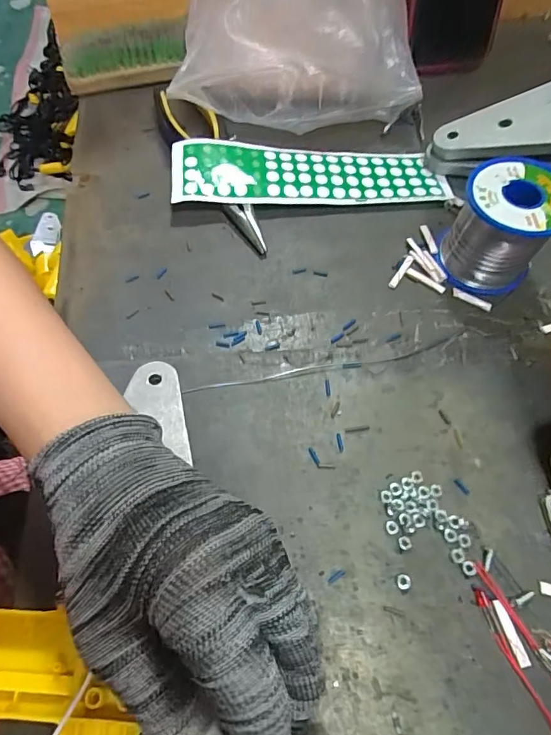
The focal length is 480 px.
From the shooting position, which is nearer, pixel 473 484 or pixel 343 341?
pixel 473 484

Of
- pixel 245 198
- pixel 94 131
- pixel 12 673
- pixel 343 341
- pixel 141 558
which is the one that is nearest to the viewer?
pixel 141 558

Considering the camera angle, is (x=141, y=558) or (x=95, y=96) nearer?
(x=141, y=558)

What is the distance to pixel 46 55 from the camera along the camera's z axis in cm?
155.9

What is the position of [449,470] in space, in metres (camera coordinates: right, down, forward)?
(0.099, 0.060, 0.297)

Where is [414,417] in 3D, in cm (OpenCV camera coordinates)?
(8.3, 3.0, 31.0)

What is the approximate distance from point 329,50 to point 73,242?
260 mm

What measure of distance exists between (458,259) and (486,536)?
7.55 inches

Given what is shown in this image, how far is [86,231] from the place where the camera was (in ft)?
1.170

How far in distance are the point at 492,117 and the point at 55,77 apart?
5.481 ft

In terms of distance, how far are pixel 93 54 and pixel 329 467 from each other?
1.411 ft

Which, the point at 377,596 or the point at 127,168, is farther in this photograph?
the point at 127,168

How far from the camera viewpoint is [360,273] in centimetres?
36.1

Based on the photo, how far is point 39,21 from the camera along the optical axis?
1612 millimetres

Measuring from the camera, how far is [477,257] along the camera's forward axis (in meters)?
0.352

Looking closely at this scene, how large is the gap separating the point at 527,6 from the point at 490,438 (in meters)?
0.474

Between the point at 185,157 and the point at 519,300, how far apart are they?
0.273 m

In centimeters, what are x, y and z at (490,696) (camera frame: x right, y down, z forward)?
(10.0, 15.6, 24.5)

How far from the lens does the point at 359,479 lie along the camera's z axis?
28.8 cm

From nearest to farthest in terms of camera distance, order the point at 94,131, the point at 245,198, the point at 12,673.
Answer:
1. the point at 12,673
2. the point at 245,198
3. the point at 94,131

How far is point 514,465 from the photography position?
299mm

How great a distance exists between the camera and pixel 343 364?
32.4 centimetres

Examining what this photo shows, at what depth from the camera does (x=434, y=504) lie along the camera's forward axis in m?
0.285
